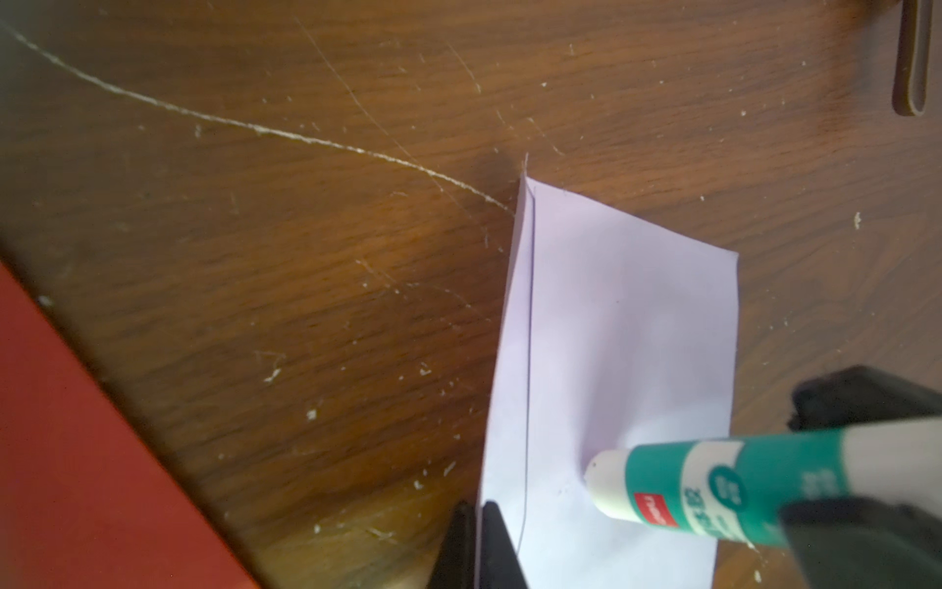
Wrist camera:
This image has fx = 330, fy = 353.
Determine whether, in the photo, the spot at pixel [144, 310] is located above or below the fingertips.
above
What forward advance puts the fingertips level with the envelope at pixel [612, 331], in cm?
4.7 centimetres
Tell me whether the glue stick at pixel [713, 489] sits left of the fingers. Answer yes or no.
no
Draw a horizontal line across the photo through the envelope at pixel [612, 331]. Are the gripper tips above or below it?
below
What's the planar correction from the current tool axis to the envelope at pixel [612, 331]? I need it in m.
right: 0.052 metres, up: 0.028 metres
